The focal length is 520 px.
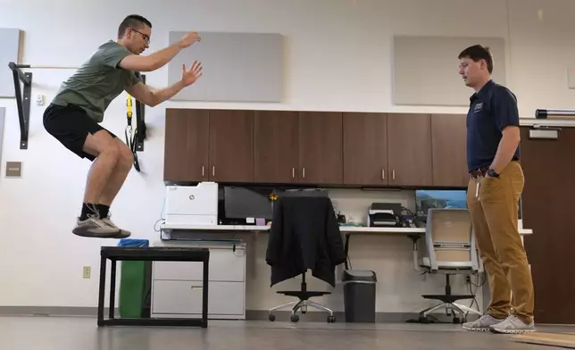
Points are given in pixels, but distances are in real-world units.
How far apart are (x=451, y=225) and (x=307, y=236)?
1.56 metres

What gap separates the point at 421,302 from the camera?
5887 mm

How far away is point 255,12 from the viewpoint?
6.23m

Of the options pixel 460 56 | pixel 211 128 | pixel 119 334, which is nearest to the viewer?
pixel 119 334

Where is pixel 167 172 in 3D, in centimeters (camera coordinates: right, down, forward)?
(-130, -2, 562)

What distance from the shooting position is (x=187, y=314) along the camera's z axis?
5141 mm

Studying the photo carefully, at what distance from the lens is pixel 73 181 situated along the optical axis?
19.4ft

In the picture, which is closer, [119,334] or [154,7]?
[119,334]

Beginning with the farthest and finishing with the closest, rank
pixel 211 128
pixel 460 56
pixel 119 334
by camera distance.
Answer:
pixel 211 128, pixel 460 56, pixel 119 334

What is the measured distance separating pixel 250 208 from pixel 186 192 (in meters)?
0.72

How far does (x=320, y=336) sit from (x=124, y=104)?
163 inches

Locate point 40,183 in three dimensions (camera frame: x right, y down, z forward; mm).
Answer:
(-2791, 96, 5879)

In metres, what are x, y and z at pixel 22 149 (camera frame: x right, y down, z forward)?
(-3.01, -0.29, 5.91)

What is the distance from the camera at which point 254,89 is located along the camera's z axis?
6.04 meters

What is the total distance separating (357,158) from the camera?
226 inches

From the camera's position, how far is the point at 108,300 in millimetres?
5676

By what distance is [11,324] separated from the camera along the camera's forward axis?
331 centimetres

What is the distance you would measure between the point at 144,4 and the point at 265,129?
2180 mm

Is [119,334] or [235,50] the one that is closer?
[119,334]

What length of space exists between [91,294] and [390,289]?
3.33m

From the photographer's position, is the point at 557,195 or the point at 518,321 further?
the point at 557,195

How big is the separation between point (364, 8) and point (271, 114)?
1823 mm

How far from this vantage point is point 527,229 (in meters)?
5.92
